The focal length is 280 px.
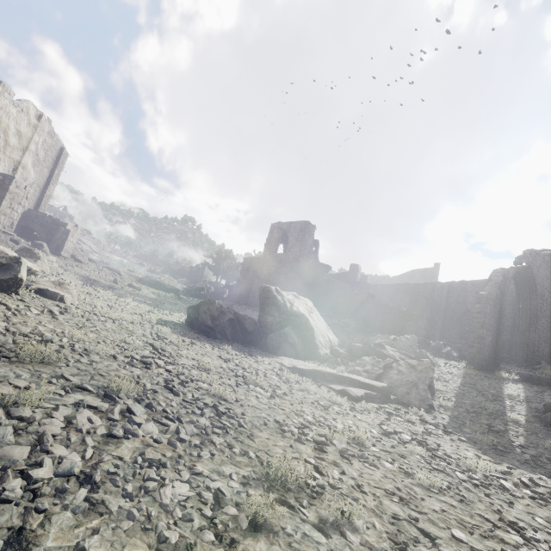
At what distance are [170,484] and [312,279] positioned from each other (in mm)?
32642

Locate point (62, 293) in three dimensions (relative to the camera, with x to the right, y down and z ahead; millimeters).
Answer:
(-6242, 517, 8070)

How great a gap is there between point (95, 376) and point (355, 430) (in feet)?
15.1

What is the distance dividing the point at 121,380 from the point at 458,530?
4.10 m

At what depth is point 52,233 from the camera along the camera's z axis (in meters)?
24.0

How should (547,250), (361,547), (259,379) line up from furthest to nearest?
(547,250), (259,379), (361,547)

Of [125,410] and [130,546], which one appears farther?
[125,410]

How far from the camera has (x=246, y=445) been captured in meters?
3.24

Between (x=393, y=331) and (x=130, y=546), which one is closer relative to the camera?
(x=130, y=546)

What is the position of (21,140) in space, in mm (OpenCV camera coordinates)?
(-18493, -9827, 20094)

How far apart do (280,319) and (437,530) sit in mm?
11607

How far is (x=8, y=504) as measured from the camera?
149 cm

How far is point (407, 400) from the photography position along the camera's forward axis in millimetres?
8836

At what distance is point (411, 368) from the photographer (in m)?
10.5

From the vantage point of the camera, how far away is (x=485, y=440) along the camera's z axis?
655 centimetres

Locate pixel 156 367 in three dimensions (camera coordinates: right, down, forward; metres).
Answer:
(-2.30, 1.77, 5.32)

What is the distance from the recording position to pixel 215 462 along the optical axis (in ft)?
8.64

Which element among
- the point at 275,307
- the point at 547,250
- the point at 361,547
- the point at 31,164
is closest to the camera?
the point at 361,547

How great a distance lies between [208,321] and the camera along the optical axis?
1289cm

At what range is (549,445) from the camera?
21.3ft

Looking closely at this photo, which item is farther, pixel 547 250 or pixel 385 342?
pixel 547 250

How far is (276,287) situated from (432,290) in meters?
21.9

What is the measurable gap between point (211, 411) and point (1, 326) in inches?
136
